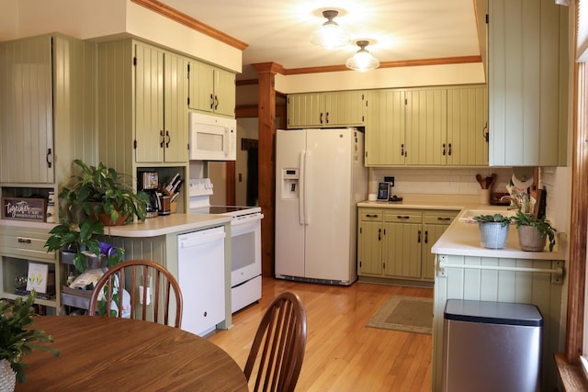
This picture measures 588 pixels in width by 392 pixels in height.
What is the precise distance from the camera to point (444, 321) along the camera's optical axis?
238 cm

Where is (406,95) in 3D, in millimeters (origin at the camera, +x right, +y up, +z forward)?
(1236, 1099, 5508)

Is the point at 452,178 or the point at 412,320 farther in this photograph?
the point at 452,178

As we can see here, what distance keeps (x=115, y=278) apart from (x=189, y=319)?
0.59 metres

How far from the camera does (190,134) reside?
4.06 meters

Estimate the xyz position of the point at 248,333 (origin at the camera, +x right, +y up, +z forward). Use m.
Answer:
(-0.34, -1.04, 3.79)

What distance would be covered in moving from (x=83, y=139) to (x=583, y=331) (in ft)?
10.5

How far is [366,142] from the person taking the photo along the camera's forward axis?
5699mm

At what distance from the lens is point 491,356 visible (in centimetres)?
228

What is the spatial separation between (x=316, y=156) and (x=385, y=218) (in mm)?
1007

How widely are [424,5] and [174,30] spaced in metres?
1.86

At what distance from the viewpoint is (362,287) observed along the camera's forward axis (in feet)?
17.6

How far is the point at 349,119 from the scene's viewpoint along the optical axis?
574 cm

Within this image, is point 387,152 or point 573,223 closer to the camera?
point 573,223

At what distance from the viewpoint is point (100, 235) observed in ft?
10.7

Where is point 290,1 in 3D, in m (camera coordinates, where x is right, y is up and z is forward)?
(-0.02, 1.38, 3.55)

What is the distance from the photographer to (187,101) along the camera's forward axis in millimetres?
4035

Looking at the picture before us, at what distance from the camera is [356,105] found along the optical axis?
5.70m

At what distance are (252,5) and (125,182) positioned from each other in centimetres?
156

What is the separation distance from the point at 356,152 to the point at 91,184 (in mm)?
3043

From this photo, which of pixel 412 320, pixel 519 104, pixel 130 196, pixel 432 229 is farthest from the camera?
pixel 432 229

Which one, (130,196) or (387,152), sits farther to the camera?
(387,152)

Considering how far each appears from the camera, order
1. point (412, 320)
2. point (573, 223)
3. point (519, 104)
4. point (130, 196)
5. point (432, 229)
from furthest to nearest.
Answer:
point (432, 229)
point (412, 320)
point (130, 196)
point (519, 104)
point (573, 223)
